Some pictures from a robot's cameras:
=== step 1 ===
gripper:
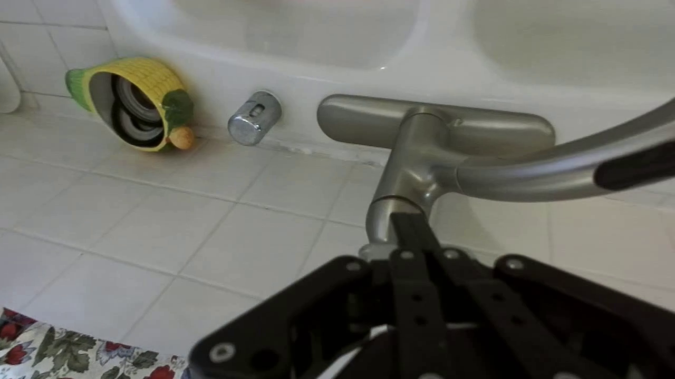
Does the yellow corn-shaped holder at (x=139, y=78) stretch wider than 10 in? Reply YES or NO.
NO
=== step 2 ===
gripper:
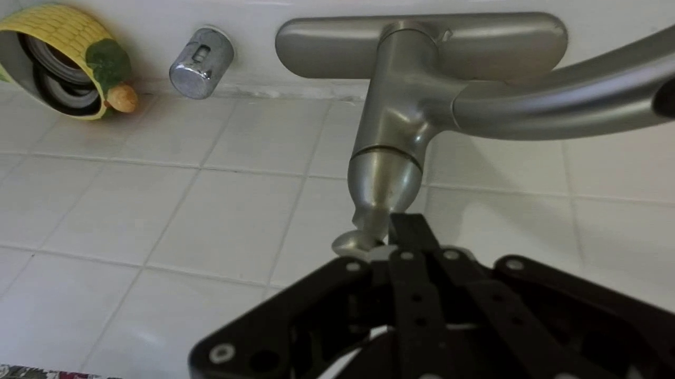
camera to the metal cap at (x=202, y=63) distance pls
From the lens, the metal cap at (x=202, y=63) is about 14.2 in away.
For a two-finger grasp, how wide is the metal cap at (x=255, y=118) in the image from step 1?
Measured across, the metal cap at (x=255, y=118) in the image from step 1 comes to 1.6 in.
